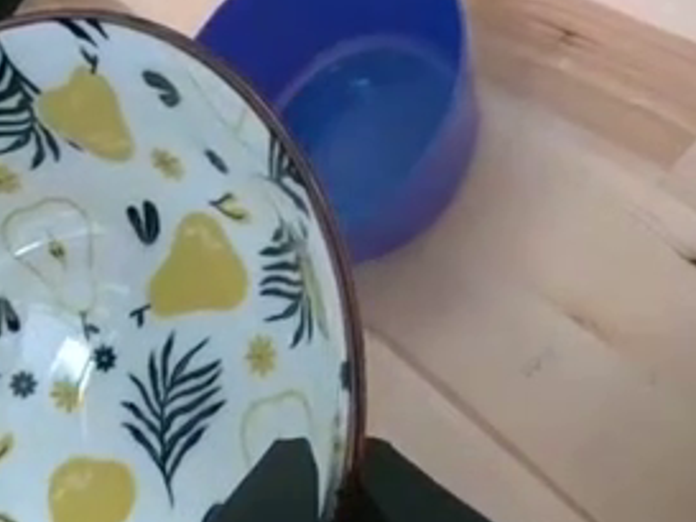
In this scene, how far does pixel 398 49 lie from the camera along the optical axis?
0.327m

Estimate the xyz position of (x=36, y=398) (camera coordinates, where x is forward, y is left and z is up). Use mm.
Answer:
(146, 58, -25)

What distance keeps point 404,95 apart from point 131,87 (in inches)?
8.11

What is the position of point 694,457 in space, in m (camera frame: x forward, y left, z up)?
(0.233, -0.095, -0.054)

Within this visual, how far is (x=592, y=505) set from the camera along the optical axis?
241 mm

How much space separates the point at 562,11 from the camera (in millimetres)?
302

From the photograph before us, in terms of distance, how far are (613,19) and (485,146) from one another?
0.057m

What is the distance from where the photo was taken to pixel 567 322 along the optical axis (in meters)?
0.263

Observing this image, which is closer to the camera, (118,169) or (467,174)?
(118,169)

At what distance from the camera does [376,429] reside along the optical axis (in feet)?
0.925

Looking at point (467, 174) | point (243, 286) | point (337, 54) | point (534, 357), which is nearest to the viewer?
point (243, 286)

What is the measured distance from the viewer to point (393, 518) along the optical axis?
80 mm

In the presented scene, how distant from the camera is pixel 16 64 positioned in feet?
0.424

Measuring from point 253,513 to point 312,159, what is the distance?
26.2cm

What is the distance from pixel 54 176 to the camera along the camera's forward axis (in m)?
0.138

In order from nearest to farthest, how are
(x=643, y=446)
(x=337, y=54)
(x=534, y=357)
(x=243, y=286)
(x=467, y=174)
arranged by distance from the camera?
(x=243, y=286)
(x=643, y=446)
(x=534, y=357)
(x=467, y=174)
(x=337, y=54)

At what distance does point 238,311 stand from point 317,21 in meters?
0.221

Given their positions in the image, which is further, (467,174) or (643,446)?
(467,174)

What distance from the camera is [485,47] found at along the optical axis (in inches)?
12.27

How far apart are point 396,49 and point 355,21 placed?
1.9cm

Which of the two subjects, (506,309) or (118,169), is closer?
(118,169)

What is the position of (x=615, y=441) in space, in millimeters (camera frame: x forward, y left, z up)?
(244, -77, -53)
